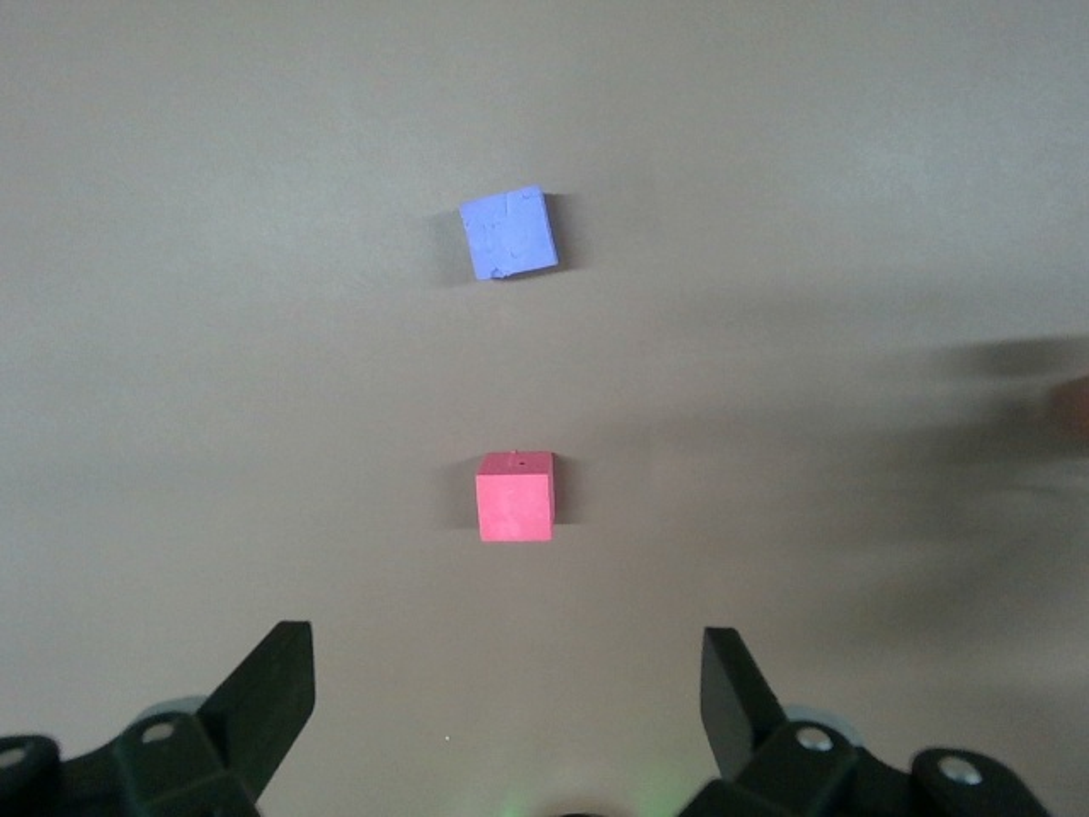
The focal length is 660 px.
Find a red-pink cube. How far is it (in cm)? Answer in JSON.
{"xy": [516, 506], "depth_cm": 54.6}
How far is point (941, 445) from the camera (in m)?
0.571
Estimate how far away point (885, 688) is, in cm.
63.0
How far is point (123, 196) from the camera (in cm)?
55.9
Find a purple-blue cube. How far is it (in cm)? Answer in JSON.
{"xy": [507, 230], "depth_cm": 49.3}
